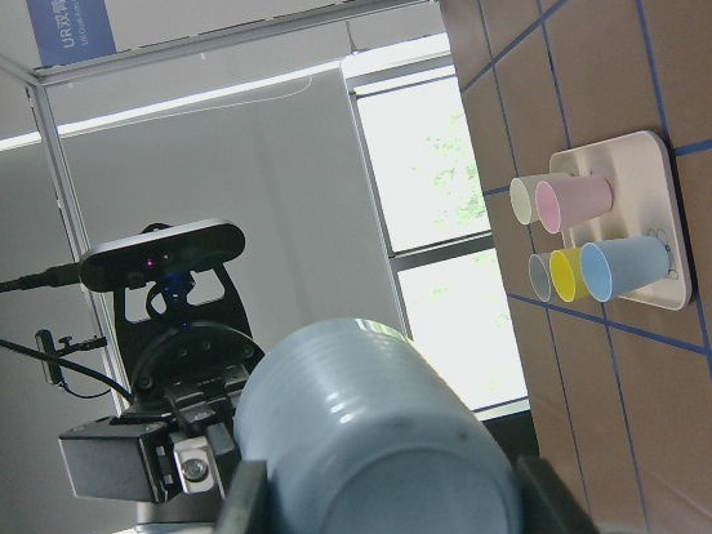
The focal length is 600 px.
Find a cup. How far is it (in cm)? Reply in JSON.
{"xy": [619, 265], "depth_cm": 70.9}
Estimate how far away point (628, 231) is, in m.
0.804
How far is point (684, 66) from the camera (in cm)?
61.9
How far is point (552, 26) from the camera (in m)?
0.873
